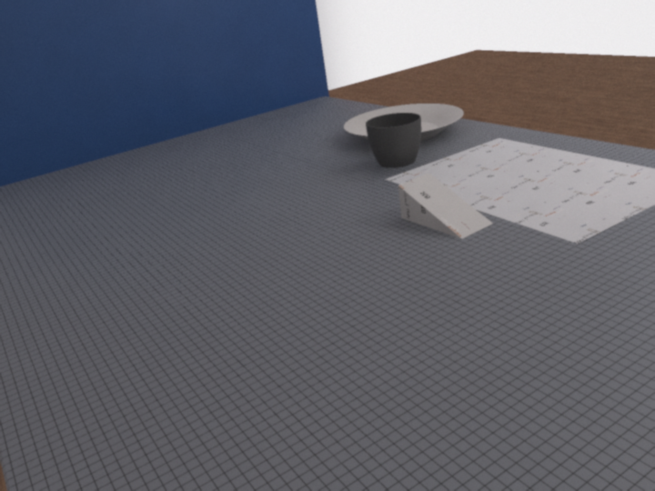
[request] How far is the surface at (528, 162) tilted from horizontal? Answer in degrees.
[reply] 0 deg
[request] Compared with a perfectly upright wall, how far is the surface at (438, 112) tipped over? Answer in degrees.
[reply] 59 deg
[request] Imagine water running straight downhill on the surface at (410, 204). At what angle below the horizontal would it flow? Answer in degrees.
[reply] 90 deg
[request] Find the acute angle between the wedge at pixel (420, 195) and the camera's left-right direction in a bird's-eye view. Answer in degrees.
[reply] 54 deg
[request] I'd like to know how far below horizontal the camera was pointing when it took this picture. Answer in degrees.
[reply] 25 deg
